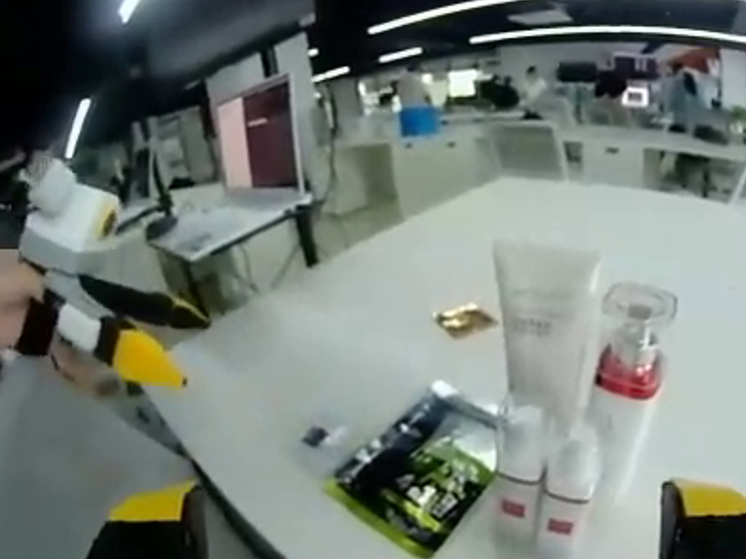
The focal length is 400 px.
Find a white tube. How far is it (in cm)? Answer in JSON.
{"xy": [545, 282], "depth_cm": 21.0}
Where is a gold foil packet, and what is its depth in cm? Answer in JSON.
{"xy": [461, 320], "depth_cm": 51.3}
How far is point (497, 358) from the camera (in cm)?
43.6
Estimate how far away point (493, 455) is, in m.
0.31
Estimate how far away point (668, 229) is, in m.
0.73
